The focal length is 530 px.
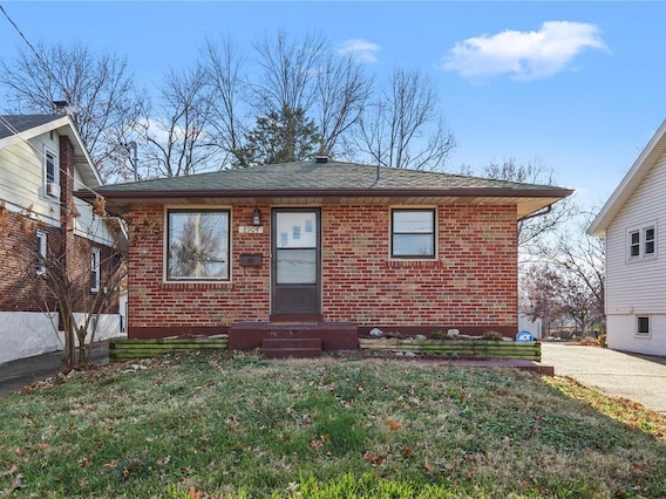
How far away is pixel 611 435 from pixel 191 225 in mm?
7935

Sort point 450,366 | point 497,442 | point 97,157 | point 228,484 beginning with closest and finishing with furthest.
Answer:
1. point 228,484
2. point 497,442
3. point 450,366
4. point 97,157

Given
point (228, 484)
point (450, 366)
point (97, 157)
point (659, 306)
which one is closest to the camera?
point (228, 484)

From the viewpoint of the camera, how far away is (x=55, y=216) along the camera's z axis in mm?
15074

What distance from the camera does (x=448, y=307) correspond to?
10208mm

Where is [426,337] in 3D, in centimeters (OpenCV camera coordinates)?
(172, 164, 978)

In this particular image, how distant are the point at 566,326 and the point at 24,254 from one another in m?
33.5

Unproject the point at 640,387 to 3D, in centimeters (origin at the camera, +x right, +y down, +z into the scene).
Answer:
(504, 226, 876)

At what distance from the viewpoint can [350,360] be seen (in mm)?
7937

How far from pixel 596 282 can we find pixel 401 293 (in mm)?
21114

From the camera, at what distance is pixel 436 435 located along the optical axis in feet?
14.7

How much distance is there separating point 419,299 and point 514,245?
2.10 m

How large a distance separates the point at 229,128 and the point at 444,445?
79.2 feet

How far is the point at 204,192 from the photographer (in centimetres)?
961

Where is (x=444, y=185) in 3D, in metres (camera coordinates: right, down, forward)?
(2.12, -1.21, 10.06)

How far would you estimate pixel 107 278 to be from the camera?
924cm

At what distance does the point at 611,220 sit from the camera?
712 inches

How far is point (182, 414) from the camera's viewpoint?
512cm

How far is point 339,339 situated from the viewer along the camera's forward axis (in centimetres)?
905

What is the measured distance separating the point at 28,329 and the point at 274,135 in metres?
14.8

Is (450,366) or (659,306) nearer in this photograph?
(450,366)

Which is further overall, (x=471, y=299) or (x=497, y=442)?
(x=471, y=299)

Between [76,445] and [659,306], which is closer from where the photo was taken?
[76,445]
